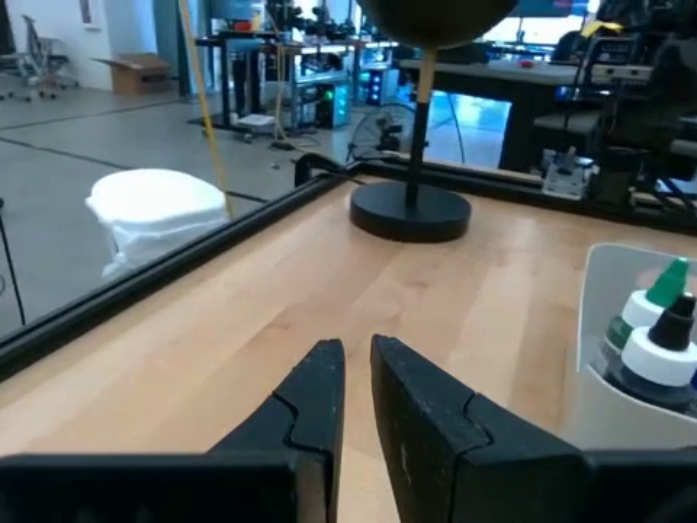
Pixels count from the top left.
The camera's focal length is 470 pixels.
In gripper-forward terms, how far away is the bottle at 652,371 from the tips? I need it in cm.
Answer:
8.8 cm
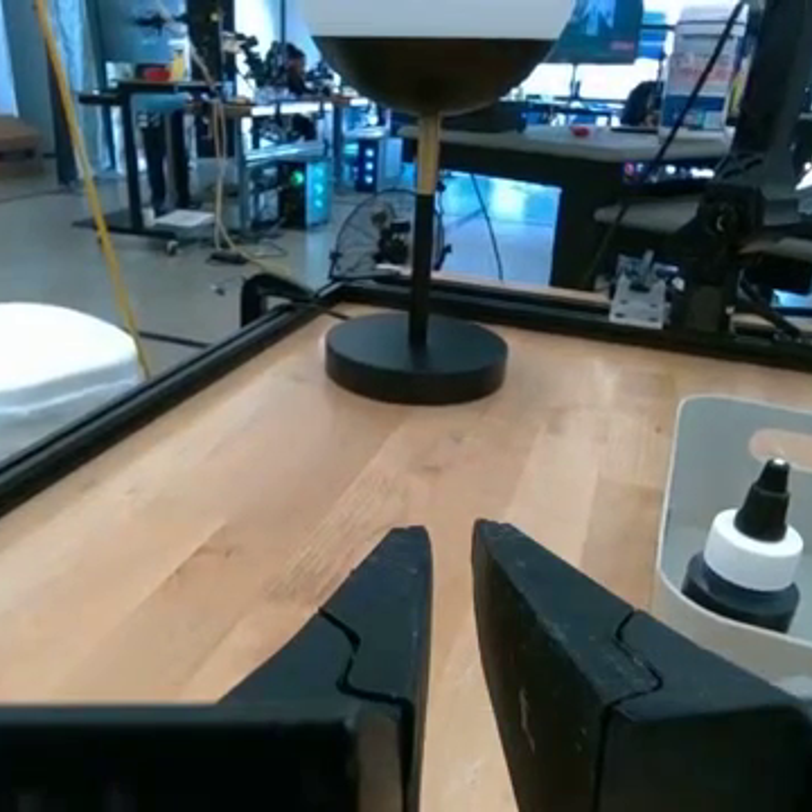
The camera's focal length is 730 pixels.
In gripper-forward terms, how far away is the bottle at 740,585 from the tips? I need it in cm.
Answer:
10.5 cm
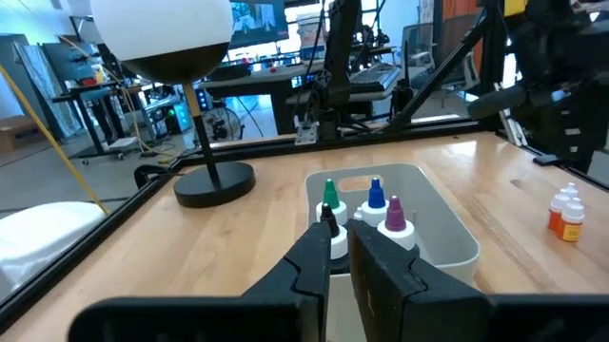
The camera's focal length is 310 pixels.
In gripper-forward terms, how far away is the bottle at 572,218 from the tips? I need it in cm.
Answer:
20.0 cm
